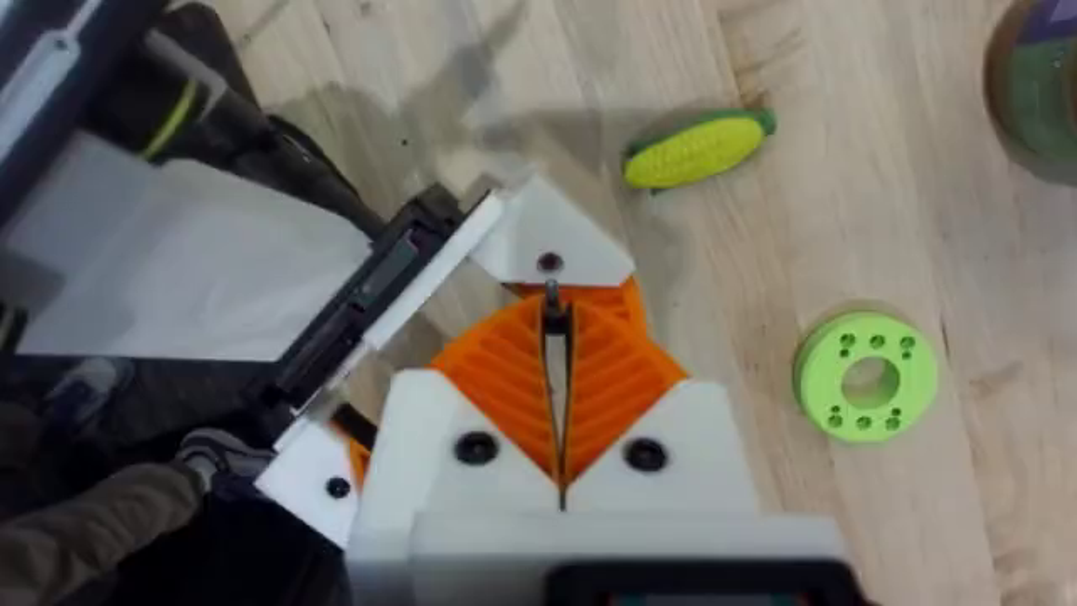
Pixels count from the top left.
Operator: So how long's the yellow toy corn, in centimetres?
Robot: 9.4cm
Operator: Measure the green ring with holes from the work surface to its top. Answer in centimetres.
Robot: 2.1cm
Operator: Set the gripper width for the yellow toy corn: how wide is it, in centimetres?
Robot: 3.0cm
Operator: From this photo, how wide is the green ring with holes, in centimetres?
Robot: 9.2cm
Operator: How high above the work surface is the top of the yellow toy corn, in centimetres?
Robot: 3.2cm
